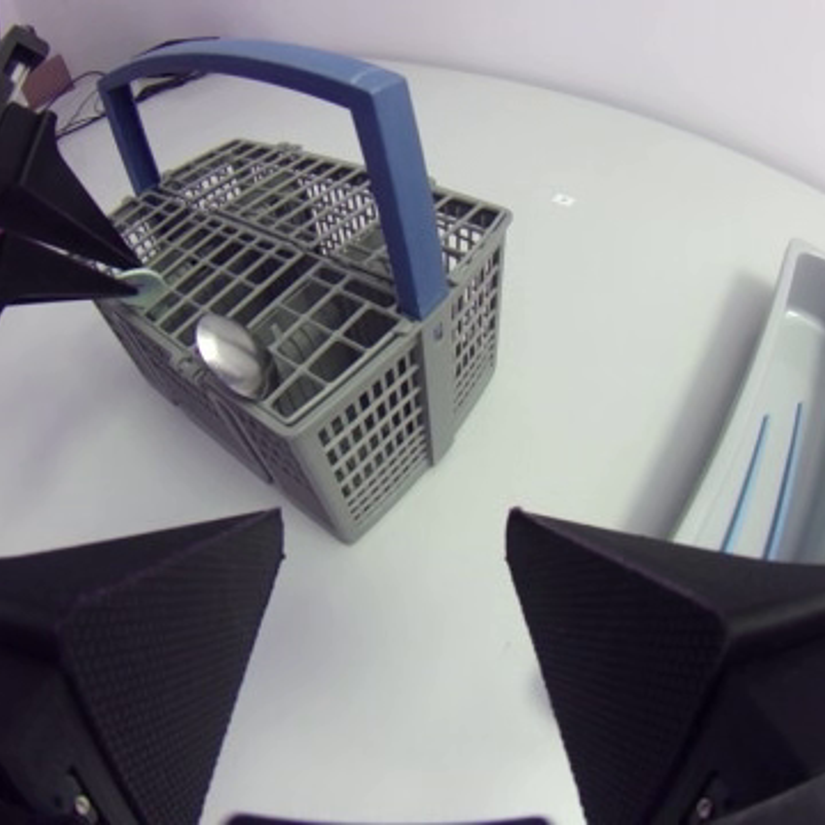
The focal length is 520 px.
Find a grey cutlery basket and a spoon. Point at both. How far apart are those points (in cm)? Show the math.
Grey cutlery basket: at (393, 351), depth ≈ 19.5 cm
Spoon: at (230, 351), depth ≈ 17.8 cm
Gap in the image plane ≈ 5.7 cm
Depth gap = 19.5 - 17.8 = 1.7 cm
Straight-line distance = sqrt(gap in the image plane^2 + depth gap^2) = sqrt(5.7^2 + 1.7^2) = 5.9 cm
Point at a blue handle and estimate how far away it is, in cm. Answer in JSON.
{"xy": [317, 72], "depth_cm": 13.8}
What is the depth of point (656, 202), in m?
0.429
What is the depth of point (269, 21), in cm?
83.9
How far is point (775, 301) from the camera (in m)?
0.266
